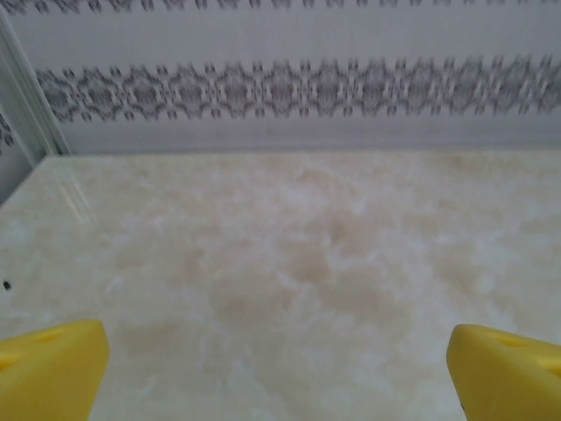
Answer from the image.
- What's the z-distance of the surface at x=280, y=161 from the camera? Use a full sentence.
- Relative to the camera, the surface at x=280, y=161 sits at a depth of 44.7 centimetres.
- What's the z-distance of the surface at x=25, y=322 from the camera? Use a full sentence.
- Relative to the camera, the surface at x=25, y=322 sits at a depth of 28.2 centimetres.
- What's the z-distance of the surface at x=392, y=371 from the camera? Use a full sentence.
- Relative to the camera, the surface at x=392, y=371 sits at a depth of 24.5 centimetres.
- What's the z-distance of the surface at x=377, y=299 from the camera? Use a full sentence.
- Relative to the camera, the surface at x=377, y=299 sits at a depth of 29.0 centimetres.
- What's the z-distance of the surface at x=296, y=176 from the camera? Use a full sentence.
- Relative to the camera, the surface at x=296, y=176 sits at a depth of 42.3 centimetres.
- What's the z-distance of the surface at x=52, y=190 from the camera? Use a full sentence.
- Relative to the camera, the surface at x=52, y=190 sits at a depth of 41.5 centimetres.
